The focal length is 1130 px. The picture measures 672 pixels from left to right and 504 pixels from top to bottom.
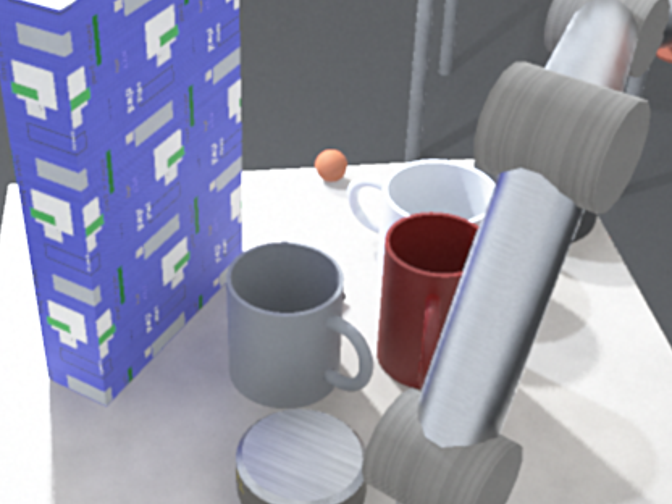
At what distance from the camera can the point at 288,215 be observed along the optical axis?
0.995m

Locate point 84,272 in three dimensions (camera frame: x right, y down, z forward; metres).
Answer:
(-0.164, 0.014, 0.729)

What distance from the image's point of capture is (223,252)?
89.6 centimetres

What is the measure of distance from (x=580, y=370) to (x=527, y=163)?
38.2 cm

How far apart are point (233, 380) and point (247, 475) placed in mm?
119

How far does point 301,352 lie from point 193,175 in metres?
0.150

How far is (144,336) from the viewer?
0.822m

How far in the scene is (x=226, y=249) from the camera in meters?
0.899

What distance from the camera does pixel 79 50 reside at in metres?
0.639

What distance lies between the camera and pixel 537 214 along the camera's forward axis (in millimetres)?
512

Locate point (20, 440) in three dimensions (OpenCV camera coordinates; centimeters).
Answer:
(-22.0, 13.3, 77.5)

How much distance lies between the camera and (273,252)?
0.824 m

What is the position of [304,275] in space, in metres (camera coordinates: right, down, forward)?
(-0.023, 0.017, 0.835)

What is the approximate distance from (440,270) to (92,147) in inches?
11.54

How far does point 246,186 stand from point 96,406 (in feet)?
0.970

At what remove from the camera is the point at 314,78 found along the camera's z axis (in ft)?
8.333

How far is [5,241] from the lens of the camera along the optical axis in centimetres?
95.0
